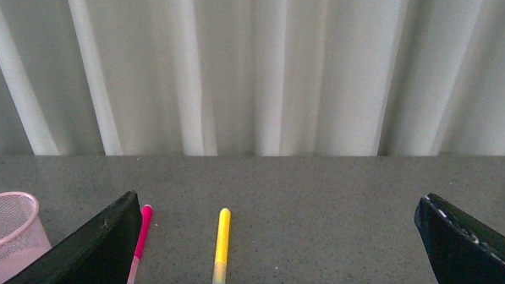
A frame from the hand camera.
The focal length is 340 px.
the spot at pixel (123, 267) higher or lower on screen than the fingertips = lower
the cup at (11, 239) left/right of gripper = left
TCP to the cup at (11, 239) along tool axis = 158 mm
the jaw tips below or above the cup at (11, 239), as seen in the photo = above
